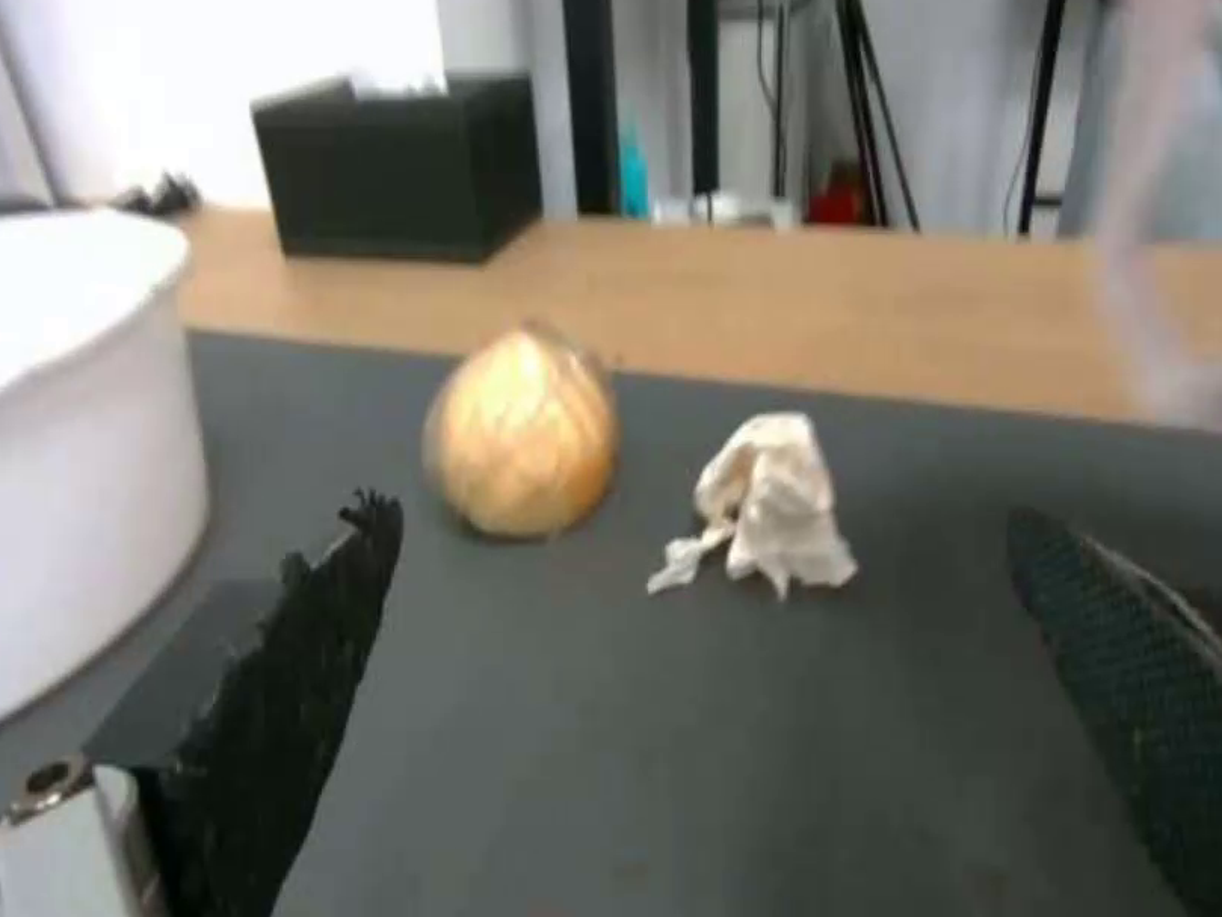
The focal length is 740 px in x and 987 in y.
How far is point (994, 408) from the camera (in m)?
0.38
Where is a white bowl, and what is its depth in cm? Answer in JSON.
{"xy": [67, 490], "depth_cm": 24.8}
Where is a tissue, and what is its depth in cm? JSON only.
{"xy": [766, 490], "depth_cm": 27.3}
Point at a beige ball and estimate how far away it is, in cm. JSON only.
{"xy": [520, 437], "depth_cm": 30.0}
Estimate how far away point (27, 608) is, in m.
0.25
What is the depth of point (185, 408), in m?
0.31
